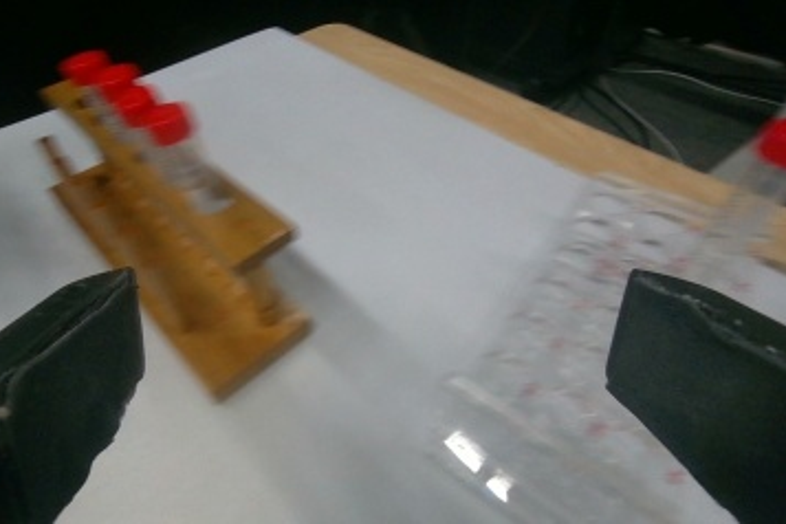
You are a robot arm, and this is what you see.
[INFO] the wooden rack near <230, 322> ↔ the red screw cap near <168, 122> distance: 11.8 centimetres
[INFO] proximity winner the red screw cap near <168, 122> vs the wooden rack near <230, 322>: the red screw cap
[INFO] the red screw cap near <168, 122> width across: 1.7 centimetres
